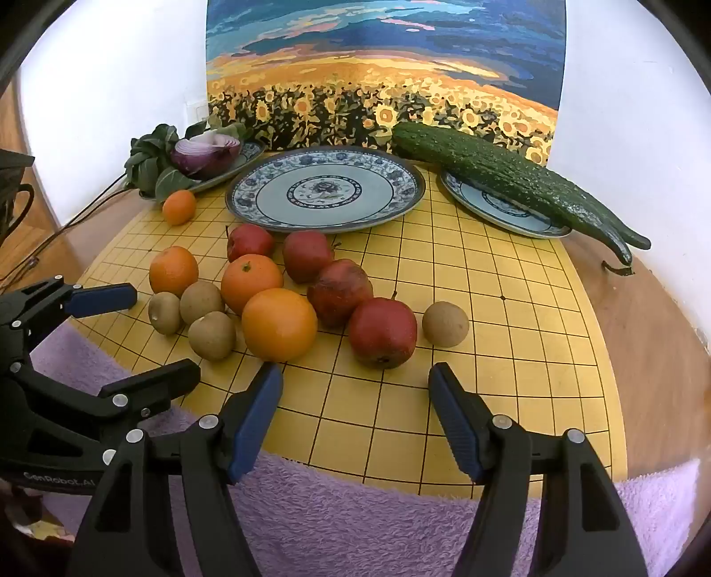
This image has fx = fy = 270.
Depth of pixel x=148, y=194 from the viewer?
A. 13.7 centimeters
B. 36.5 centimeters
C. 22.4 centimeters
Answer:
C.
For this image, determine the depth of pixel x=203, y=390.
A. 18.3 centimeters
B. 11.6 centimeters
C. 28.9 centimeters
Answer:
B.
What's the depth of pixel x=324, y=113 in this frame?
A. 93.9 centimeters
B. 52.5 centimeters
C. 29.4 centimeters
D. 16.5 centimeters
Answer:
C.
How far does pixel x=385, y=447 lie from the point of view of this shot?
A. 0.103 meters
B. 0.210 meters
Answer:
A.
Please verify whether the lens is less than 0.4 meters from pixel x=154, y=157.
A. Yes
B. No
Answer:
A.
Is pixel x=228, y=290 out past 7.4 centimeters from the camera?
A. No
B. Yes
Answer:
B.
